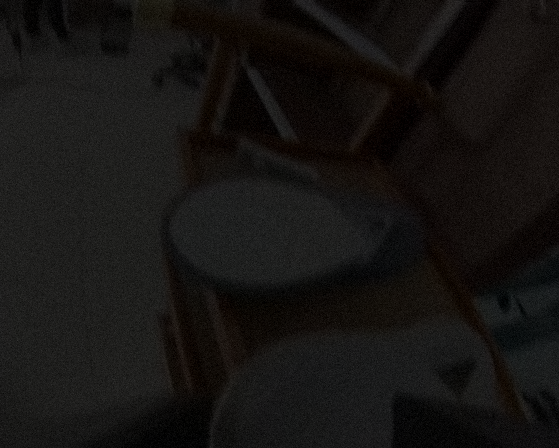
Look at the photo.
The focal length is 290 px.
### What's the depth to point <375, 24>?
0.988 meters.

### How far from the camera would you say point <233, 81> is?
1.062 meters.

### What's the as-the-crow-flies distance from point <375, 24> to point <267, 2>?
0.429 meters.

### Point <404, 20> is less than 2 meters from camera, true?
Yes.

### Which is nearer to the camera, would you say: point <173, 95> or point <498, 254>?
Point <498, 254>.

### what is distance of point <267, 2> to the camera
0.861 meters.

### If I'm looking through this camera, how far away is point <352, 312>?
0.243 meters.

